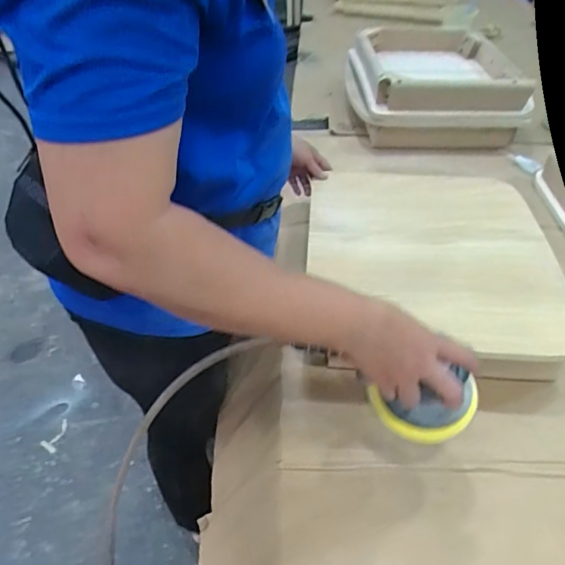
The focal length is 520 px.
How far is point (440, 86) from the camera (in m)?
1.189
